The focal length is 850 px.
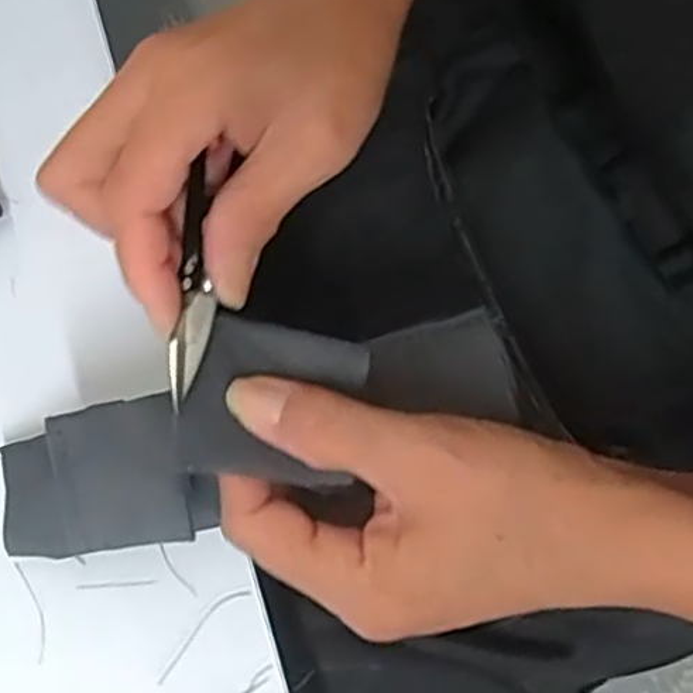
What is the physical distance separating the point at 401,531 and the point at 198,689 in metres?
0.137

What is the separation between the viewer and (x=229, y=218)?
0.233 meters

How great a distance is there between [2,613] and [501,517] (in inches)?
7.50

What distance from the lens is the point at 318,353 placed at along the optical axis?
24.3 cm

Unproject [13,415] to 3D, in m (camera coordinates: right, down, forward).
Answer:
(-0.134, 0.028, 0.325)

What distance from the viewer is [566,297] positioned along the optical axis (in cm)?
34.6

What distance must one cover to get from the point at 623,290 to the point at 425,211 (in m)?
0.075

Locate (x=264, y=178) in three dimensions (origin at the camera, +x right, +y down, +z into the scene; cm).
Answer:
(-2.3, -4.7, 23.3)

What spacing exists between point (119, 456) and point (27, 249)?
122 mm

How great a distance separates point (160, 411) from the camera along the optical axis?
26.7 cm

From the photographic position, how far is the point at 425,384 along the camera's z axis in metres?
0.266

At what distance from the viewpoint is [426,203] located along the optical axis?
0.349 meters

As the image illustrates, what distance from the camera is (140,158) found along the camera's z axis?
21.2 cm

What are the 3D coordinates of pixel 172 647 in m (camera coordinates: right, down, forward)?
(-0.066, 0.111, 0.323)

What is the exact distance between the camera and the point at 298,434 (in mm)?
231

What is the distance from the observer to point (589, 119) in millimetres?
323
